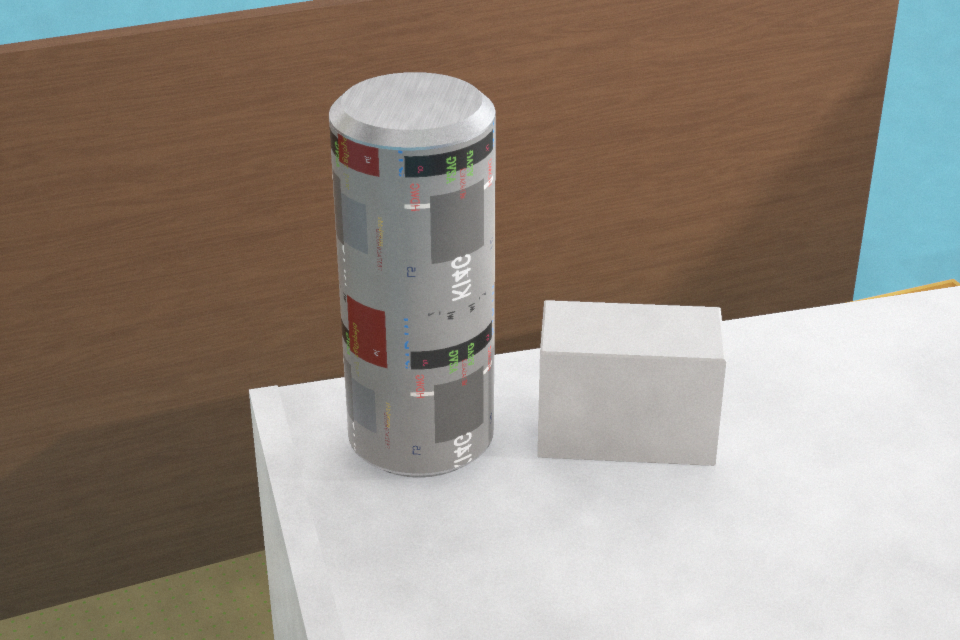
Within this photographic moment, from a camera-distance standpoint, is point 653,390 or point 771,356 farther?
point 771,356

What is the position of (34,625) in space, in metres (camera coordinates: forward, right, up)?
(1.174, -0.352, -0.242)

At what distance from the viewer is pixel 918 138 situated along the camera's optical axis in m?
3.43

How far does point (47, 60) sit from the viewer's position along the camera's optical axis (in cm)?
118.6

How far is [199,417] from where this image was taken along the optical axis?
1413 millimetres

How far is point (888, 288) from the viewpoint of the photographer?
2859 mm

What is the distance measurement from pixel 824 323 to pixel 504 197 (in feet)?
2.73

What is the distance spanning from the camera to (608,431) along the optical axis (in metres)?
0.52

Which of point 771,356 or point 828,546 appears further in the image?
point 771,356

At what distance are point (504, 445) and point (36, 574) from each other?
1.01 meters

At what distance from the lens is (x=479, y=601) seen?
1.542 ft

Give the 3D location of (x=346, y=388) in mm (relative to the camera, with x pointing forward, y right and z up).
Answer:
(521, -47, -24)

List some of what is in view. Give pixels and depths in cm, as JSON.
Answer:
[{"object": "can", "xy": [416, 269], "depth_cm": 47.4}]

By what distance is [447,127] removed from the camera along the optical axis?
455 millimetres

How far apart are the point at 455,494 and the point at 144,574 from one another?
1037mm

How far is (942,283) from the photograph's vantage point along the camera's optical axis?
1.39 metres

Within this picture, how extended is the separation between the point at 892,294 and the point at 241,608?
0.65 metres

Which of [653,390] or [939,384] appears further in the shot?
[939,384]
